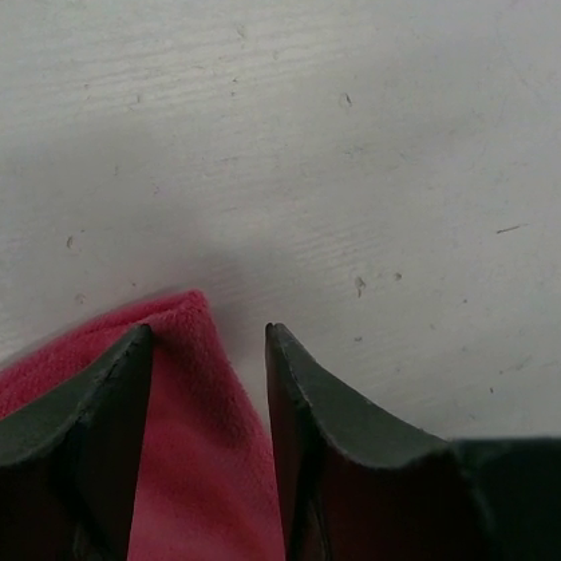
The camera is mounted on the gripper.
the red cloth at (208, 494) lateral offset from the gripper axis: Left: 0.2 cm.
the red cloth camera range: 17.3 cm.
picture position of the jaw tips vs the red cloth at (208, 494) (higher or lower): Higher.
